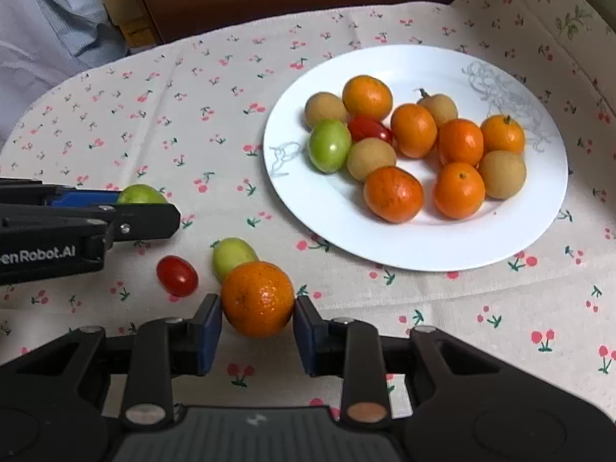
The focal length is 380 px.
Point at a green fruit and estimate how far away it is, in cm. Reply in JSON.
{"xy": [329, 143], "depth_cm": 21.2}
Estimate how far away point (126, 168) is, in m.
0.287
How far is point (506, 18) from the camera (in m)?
0.255
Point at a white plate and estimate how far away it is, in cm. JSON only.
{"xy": [329, 202], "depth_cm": 20.7}
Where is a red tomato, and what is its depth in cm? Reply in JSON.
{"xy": [177, 275], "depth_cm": 20.1}
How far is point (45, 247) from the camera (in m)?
0.111
